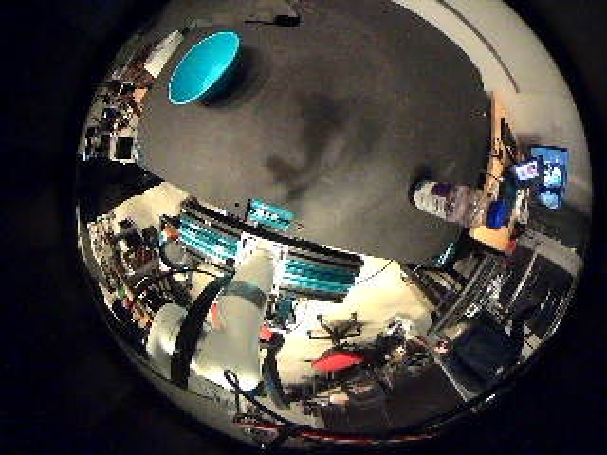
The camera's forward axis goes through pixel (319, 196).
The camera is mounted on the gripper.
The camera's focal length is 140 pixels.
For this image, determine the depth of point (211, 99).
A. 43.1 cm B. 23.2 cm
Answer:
B
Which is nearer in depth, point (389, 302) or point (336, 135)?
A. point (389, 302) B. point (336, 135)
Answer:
B
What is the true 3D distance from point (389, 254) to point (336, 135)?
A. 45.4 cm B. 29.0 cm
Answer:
B
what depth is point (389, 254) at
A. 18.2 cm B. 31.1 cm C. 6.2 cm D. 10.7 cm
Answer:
B
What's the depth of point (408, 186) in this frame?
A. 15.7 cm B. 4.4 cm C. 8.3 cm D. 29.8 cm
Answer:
D
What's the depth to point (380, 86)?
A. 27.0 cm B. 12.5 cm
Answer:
A
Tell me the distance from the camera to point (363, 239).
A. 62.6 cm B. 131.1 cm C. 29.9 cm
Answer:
C
